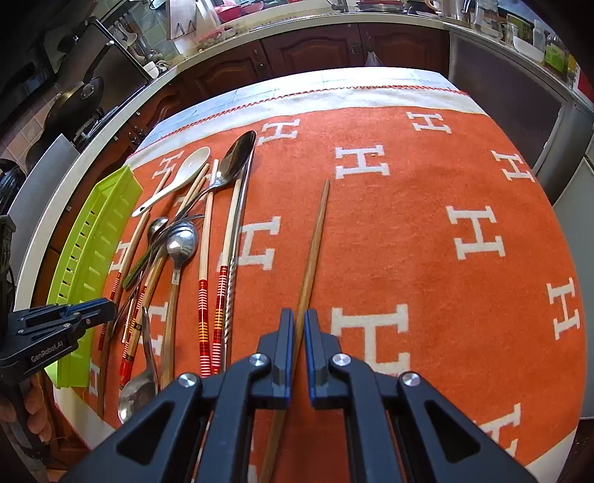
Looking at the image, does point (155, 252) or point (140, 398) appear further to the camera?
point (155, 252)

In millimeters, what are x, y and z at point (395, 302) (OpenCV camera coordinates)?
(57, 27, 123)

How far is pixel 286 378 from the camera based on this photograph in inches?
2.85

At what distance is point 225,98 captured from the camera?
359 millimetres

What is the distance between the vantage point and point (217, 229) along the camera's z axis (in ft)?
0.597

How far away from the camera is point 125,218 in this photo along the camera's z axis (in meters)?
0.233

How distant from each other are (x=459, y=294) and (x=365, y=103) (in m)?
0.244

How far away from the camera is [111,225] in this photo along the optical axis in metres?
0.208

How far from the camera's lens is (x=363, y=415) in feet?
0.164

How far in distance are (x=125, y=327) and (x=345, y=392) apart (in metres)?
0.194

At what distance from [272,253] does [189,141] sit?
259 mm

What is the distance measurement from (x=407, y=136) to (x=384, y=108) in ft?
0.209

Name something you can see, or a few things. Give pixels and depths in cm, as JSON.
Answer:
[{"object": "orange cloth", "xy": [427, 230], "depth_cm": 13.8}]

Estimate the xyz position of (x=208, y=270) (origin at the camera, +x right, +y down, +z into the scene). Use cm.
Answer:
(-6.8, 1.1, 16.5)

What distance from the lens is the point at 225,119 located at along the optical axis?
0.288m

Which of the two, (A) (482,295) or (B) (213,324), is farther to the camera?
(B) (213,324)

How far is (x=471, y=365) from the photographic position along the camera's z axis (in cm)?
9.2

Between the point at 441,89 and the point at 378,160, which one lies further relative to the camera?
the point at 441,89
